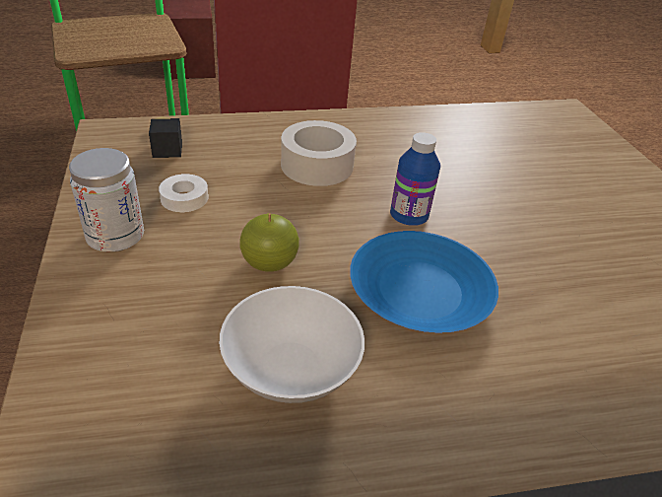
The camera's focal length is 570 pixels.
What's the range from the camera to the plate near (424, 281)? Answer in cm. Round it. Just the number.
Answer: 69
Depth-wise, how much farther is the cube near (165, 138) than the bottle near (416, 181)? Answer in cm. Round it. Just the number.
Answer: 11
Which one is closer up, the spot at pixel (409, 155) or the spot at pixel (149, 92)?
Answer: spot at pixel (409, 155)
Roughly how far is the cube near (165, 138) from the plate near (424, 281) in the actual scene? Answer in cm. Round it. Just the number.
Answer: 45
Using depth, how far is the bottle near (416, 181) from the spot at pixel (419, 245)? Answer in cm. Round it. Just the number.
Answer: 8
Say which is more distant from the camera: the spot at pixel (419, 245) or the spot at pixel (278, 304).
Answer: spot at pixel (419, 245)
